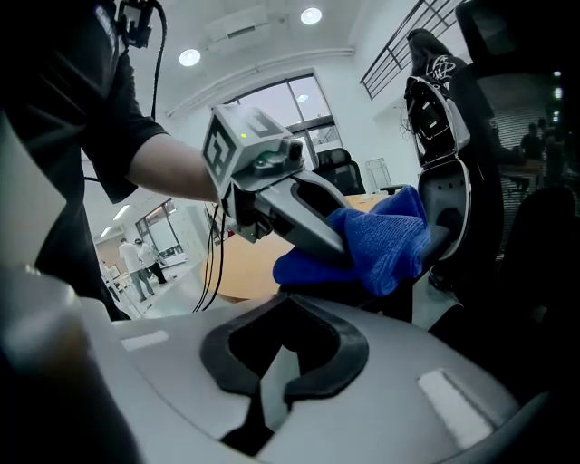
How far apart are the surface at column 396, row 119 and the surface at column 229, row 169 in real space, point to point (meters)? 5.54m.
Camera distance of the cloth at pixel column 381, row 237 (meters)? 0.08m.
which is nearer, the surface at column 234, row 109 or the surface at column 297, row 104 The surface at column 234, row 109.
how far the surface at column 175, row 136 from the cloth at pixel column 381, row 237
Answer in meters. 6.71m.
